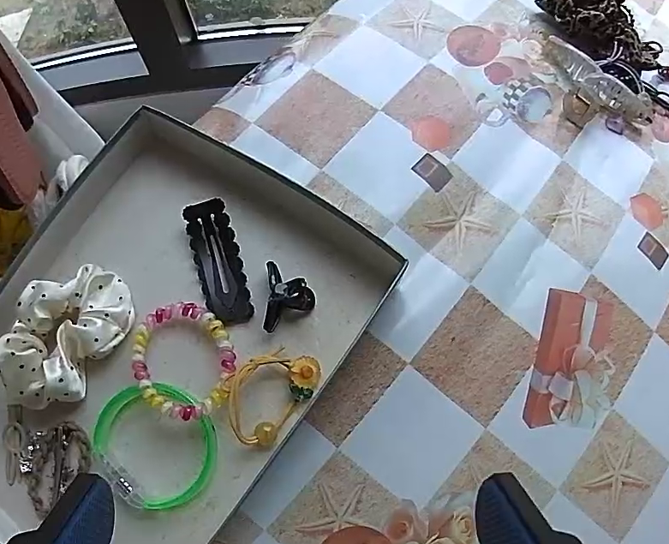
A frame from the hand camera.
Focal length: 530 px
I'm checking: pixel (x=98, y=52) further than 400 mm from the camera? yes
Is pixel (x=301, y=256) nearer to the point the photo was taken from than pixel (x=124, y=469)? no
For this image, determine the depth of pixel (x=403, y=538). 284 mm
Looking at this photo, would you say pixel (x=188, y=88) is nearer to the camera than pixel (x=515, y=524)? no
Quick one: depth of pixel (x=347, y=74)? 388 mm
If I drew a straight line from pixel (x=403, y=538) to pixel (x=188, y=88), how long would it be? 863 mm
